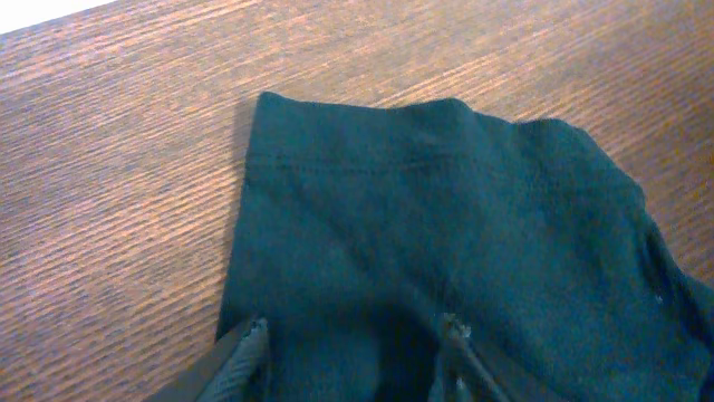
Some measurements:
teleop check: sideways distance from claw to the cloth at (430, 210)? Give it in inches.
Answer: Right by 0.9 inches
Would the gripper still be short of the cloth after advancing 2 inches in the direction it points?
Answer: No
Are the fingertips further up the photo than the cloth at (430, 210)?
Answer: No
